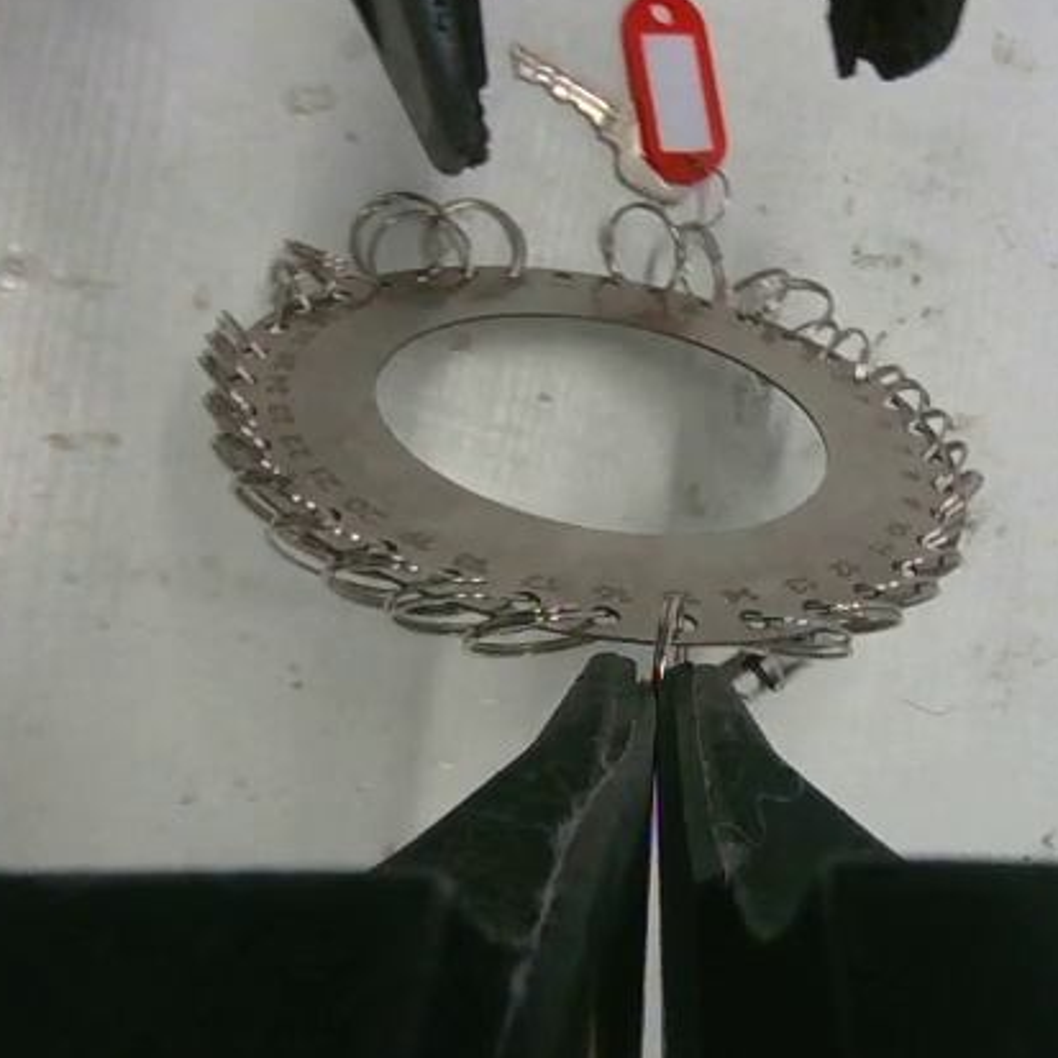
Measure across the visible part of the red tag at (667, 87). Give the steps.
Real size: about 2.1 cm
Edges: (631, 94), (712, 79)
Size in the image = sqrt((712 - 631)^2 + (94 - 79)^2) = 82 px
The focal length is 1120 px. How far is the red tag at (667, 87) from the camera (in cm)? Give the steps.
Depth = focal length * real size / size in the image = 1120 * 2.1 / 82 = 28.7 cm
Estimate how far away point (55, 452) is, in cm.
23.1
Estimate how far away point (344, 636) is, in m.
0.251
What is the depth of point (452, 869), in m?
0.080
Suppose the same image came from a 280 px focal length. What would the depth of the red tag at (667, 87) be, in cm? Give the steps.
Depth = focal length * real size / size in the image = 280 * 2.1 / 82 = 7.2 cm
